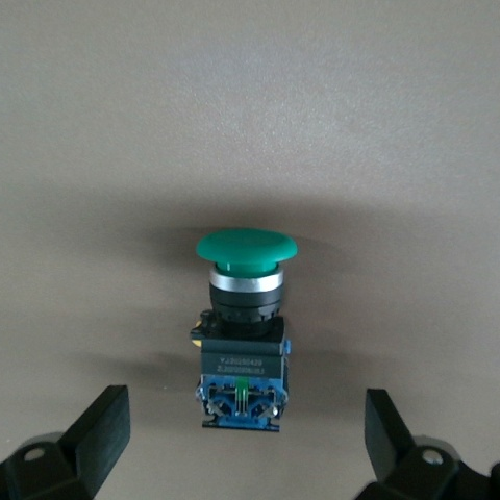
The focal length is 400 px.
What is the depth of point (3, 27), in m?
0.162
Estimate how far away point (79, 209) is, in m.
0.175
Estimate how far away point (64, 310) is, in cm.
18.4
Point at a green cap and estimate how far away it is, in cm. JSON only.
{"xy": [246, 252], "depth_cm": 15.1}
